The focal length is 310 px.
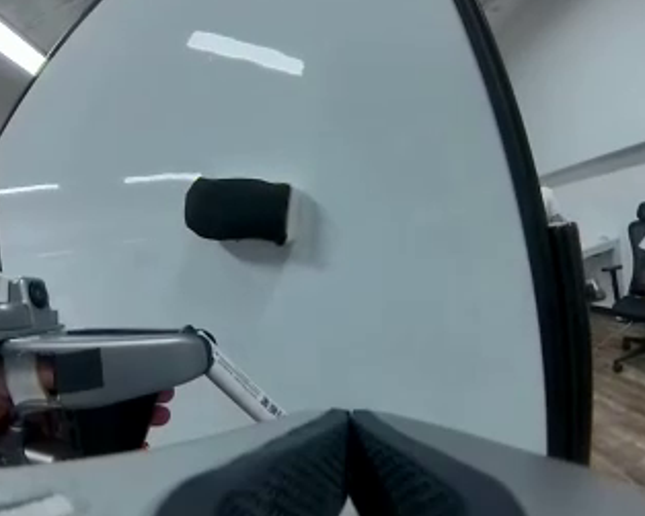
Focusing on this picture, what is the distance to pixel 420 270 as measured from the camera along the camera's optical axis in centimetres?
25.6

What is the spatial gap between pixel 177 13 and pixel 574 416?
641 mm

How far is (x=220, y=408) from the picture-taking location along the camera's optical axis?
363 millimetres

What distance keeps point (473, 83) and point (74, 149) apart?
1.972ft

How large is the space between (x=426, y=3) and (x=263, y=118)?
0.192 m

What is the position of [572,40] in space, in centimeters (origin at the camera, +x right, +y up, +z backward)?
(208.1, 188.2, -182.1)

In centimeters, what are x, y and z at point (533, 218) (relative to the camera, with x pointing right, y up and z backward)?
(16.7, 3.2, -21.4)

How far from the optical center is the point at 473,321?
0.795 ft

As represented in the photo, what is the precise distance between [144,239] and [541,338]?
0.458 meters

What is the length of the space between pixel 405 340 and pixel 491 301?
83 mm

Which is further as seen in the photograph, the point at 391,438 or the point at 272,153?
the point at 272,153

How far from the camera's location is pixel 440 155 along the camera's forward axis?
24.0 centimetres

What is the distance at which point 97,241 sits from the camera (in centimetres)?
43.5

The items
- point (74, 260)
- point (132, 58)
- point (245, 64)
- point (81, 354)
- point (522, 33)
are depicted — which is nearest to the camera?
point (81, 354)

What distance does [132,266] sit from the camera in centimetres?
40.1

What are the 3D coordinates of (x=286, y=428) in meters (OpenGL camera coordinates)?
(-0.012, -0.055, -0.093)

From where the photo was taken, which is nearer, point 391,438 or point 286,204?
point 391,438

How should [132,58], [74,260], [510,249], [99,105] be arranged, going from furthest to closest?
[74,260]
[99,105]
[132,58]
[510,249]

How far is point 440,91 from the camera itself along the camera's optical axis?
9.20 inches

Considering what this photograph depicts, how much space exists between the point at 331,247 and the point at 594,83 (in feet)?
9.741

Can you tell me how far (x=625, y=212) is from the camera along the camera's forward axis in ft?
5.939

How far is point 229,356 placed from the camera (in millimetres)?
346
